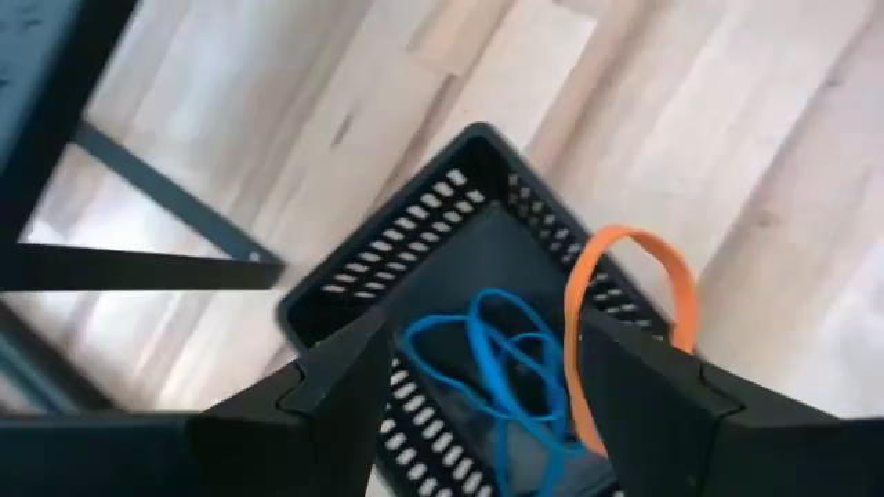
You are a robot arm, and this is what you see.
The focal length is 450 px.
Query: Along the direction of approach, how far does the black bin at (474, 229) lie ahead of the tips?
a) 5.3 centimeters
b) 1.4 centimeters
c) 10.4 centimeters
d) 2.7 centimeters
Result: c
